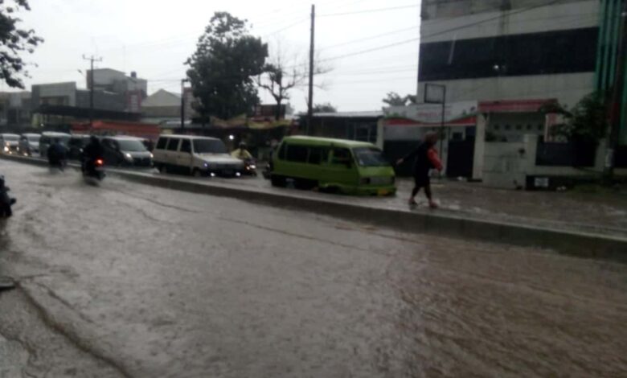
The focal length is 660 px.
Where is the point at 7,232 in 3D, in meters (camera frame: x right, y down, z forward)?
(-4.94, 0.70, 10.73)

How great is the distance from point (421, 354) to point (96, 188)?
15712 millimetres

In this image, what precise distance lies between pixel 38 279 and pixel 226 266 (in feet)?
7.19

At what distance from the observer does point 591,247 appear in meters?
9.66

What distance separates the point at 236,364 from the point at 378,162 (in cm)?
1356

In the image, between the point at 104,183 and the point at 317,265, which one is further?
the point at 104,183

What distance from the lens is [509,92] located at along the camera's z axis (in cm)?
3180

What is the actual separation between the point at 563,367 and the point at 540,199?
1531 cm

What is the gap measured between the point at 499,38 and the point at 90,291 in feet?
94.5

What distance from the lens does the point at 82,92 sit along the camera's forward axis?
68.1 metres

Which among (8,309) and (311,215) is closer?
(8,309)

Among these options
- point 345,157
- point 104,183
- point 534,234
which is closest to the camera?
point 534,234

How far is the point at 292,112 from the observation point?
227ft

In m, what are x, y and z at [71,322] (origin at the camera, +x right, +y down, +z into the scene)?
(-2.15, 1.19, 5.91)

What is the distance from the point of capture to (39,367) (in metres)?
4.87

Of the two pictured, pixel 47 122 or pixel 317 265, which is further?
pixel 47 122

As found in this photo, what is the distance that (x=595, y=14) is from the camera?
93.1ft

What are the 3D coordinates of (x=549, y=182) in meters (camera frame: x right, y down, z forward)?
(8.33, -0.21, 23.44)

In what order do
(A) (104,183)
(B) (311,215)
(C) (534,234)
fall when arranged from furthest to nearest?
(A) (104,183) → (B) (311,215) → (C) (534,234)

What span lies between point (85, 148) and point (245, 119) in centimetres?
2061

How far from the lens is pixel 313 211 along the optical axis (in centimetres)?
1444

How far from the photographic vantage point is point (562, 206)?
17.5 metres

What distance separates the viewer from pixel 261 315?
6.17 metres
